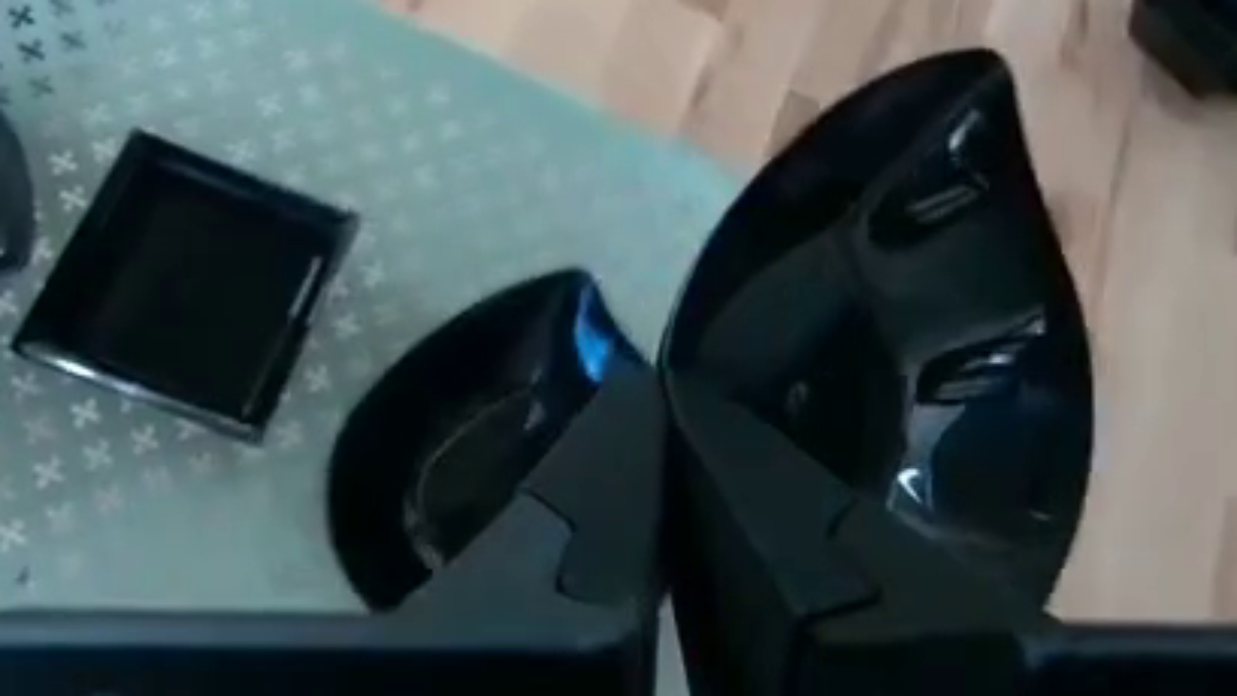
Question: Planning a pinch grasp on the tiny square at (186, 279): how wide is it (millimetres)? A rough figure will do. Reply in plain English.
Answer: About 62mm, judging by the image.

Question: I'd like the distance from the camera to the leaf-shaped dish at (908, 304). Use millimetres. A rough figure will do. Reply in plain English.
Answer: Roughly 123mm from the viewpoint.

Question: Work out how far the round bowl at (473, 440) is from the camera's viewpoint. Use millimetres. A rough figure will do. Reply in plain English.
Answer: Its depth is about 240mm.

